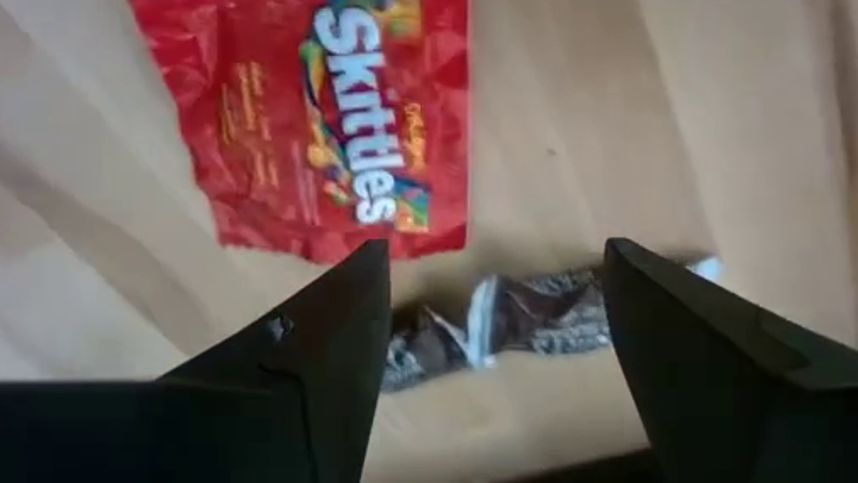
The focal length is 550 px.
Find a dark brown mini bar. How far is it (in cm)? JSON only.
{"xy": [511, 316], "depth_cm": 16.1}
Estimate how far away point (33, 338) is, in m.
0.210
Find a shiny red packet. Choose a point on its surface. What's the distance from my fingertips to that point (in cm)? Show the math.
Where the fingertips would meet: at (511, 268), depth ≈ 10.9 cm
Shiny red packet: at (317, 102), depth ≈ 13.2 cm
Ahead = object depth − fingertip depth = 13.2 − 10.9 = 2.3 cm
Right of the fingertips ≈ -4.4 cm
Down from the fingertips ≈ -3.6 cm
Distance = √(ahead² + right² + down²) = √(2.3² + (-4.4)² + (-3.6)²) = 6.1 cm
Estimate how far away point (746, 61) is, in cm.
13.5
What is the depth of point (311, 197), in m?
0.148
